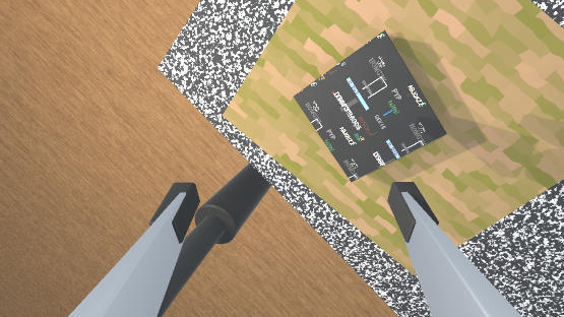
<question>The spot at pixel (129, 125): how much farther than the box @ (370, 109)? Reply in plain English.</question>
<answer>Around 1.17m deeper.</answer>
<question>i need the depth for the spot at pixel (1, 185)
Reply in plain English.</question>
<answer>About 2.05m from the camera.</answer>
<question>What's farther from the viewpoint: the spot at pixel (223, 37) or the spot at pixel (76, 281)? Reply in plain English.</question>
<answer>Looks like the spot at pixel (76, 281).</answer>
